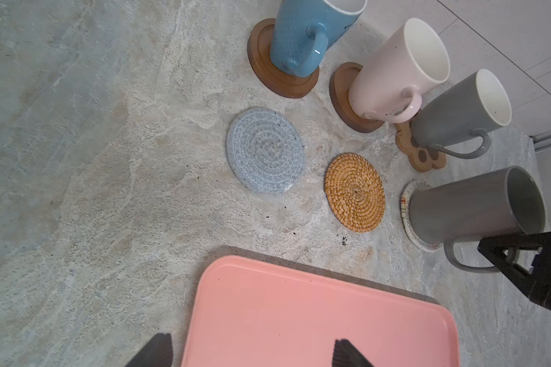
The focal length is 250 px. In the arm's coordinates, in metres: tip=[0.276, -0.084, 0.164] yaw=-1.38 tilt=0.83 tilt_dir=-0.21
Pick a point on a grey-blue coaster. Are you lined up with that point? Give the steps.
Grey-blue coaster: at (265, 146)
Going straight down, the gripper lands at: (182, 308)
Error right in the image ≈ 0.085 m
Error up in the image ≈ 0.171 m
Image right, in the arm's axes = (cos(yaw), sin(yaw)) = (cos(-1.38), sin(-1.38)) = (0.190, -0.982)
Image up, in the arm's axes = (-sin(yaw), cos(yaw)) = (0.982, 0.190)
Move = error right × image right + error up × image up = 0.085 × (0.190, -0.982) + 0.171 × (0.982, 0.190) = (0.184, -0.051) m
Target = tip + move = (0.276, -0.084) + (0.184, -0.051) = (0.460, -0.135) m
Length of the move = √(0.184² + (-0.051)²) = 0.191 m
Lined up (within 0.02 m)? 0.191 ≥ 0.02, so no
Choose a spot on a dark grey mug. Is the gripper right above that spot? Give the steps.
Dark grey mug: at (471, 109)
Going straight down, the gripper lands at: (182, 308)
Error right in the image ≈ 0.354 m
Error up in the image ≈ 0.230 m
Image right, in the arm's axes = (cos(yaw), sin(yaw)) = (cos(-1.38), sin(-1.38)) = (0.190, -0.982)
Image up, in the arm's axes = (-sin(yaw), cos(yaw)) = (0.982, 0.190)
Move = error right × image right + error up × image up = 0.354 × (0.190, -0.982) + 0.230 × (0.982, 0.190) = (0.293, -0.304) m
Target = tip + move = (0.276, -0.084) + (0.293, -0.304) = (0.569, -0.388) m
Length of the move = √(0.293² + (-0.304)²) = 0.422 m
Lined up (within 0.02 m)? 0.422 ≥ 0.02, so no
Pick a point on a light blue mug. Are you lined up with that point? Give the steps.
Light blue mug: at (324, 3)
Going straight down, the gripper lands at: (182, 308)
Error right in the image ≈ 0.098 m
Error up in the image ≈ 0.263 m
Image right, in the arm's axes = (cos(yaw), sin(yaw)) = (cos(-1.38), sin(-1.38)) = (0.190, -0.982)
Image up, in the arm's axes = (-sin(yaw), cos(yaw)) = (0.982, 0.190)
Move = error right × image right + error up × image up = 0.098 × (0.190, -0.982) + 0.263 × (0.982, 0.190) = (0.277, -0.046) m
Target = tip + move = (0.276, -0.084) + (0.277, -0.046) = (0.553, -0.130) m
Length of the move = √(0.277² + (-0.046)²) = 0.281 m
Lined up (within 0.02 m)? 0.281 ≥ 0.02, so no
